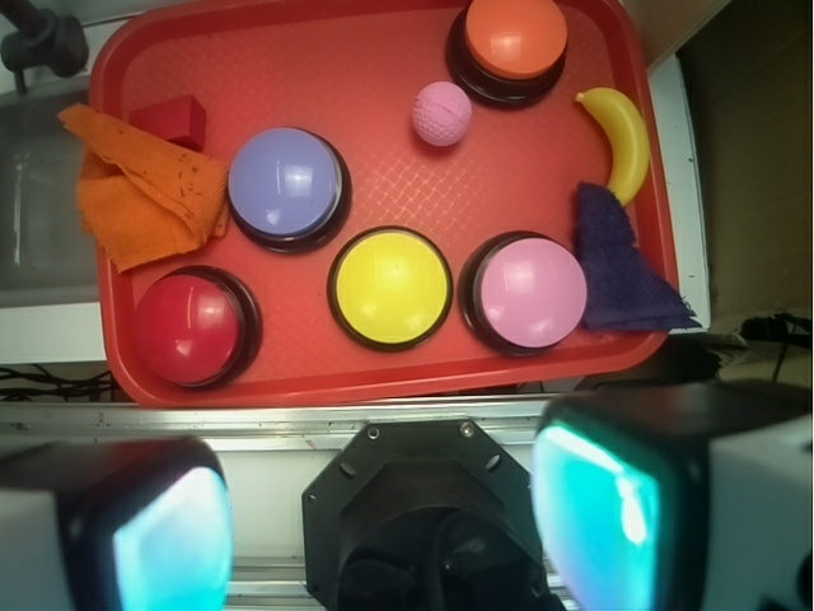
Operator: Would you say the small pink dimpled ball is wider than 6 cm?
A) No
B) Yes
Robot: A)
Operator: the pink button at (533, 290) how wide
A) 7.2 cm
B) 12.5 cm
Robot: A)
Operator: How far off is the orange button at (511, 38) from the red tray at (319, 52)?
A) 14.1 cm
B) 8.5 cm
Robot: A)
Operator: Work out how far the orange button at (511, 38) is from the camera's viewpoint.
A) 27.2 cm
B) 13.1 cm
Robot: A)
